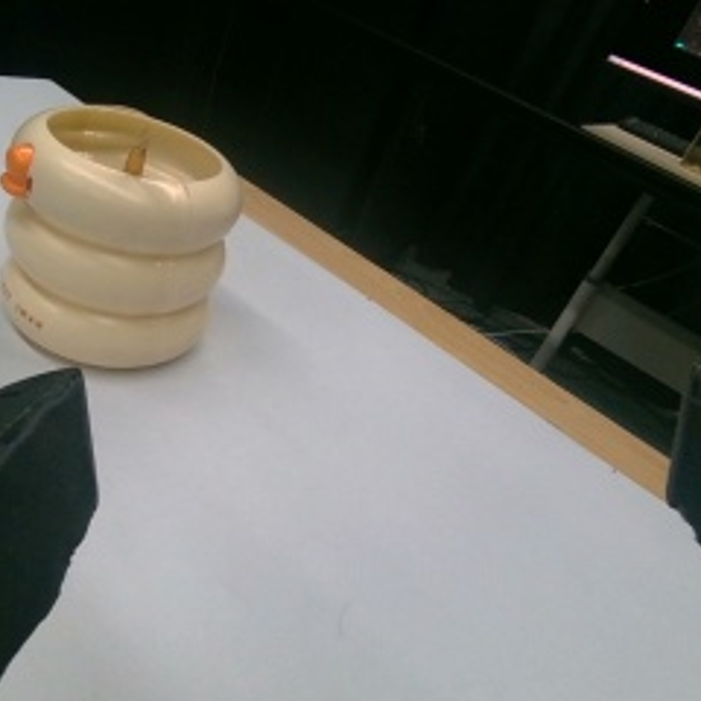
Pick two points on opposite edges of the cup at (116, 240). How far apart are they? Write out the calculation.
Real size ≈ 9.7 cm
Opposite edges: (9, 208), (221, 272)
Size in the image = sqrt((221 - 9)^2 + (272 - 208)^2) = 221 px
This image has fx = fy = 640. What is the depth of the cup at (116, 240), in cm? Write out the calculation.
Depth = focal length * real size / size in the image = 640 * 9.7 / 221 = 28.1 cm
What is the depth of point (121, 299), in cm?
28.2
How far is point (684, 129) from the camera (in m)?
1.513
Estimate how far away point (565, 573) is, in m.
0.306
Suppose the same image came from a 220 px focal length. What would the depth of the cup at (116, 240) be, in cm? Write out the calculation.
Depth = focal length * real size / size in the image = 220 * 9.7 / 221 = 9.7 cm
